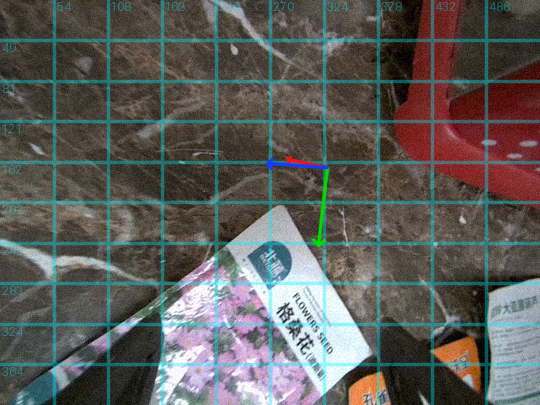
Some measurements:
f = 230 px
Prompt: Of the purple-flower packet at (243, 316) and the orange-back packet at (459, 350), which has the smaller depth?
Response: The purple-flower packet

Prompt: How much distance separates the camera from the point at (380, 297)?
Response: 16.6 centimeters

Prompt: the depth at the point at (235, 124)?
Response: 14.1 centimeters

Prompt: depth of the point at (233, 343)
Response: 13.6 centimeters

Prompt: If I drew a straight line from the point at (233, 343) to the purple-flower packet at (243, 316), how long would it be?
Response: 1.6 centimeters

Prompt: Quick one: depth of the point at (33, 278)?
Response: 11.6 centimeters

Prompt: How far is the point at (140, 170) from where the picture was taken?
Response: 12.8 centimeters

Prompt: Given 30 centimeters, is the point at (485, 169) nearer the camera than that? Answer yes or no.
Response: Yes

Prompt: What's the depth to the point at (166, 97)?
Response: 13.1 centimeters

